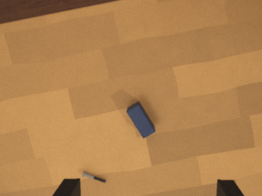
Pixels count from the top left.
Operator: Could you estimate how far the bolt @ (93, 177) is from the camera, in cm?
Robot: About 39.3 centimetres
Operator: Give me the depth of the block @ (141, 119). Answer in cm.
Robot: About 34.7 centimetres
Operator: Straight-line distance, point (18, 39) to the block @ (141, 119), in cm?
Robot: About 23.1 centimetres
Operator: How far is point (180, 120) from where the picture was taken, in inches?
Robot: About 14.7 inches
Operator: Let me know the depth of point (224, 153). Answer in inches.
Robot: About 15.0 inches
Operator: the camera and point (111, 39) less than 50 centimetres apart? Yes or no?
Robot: Yes
